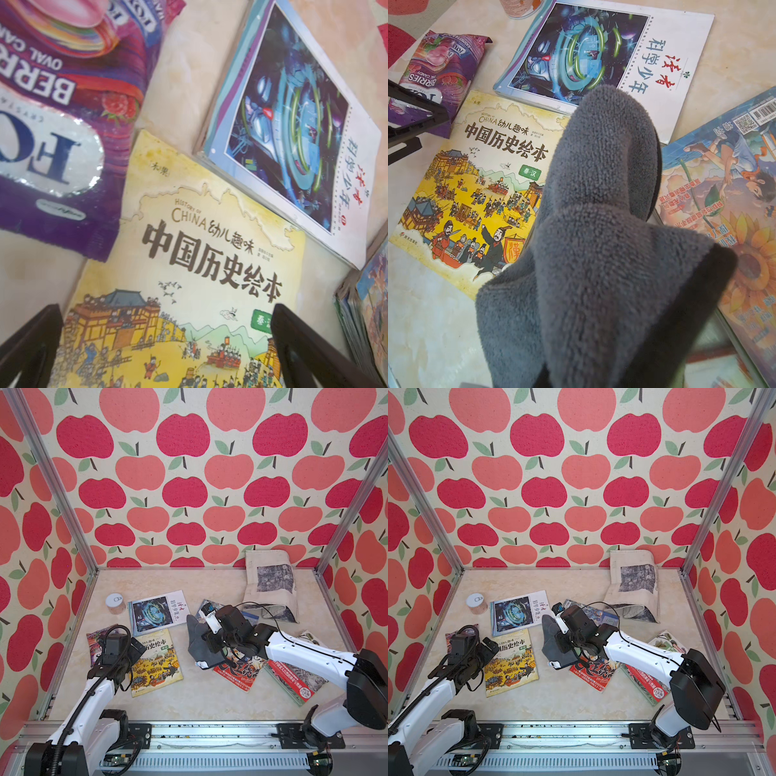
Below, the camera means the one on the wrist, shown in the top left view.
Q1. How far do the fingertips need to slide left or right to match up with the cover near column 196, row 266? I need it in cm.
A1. 2.2 centimeters to the right.

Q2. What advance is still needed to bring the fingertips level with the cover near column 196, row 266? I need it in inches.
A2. 2.2 inches.

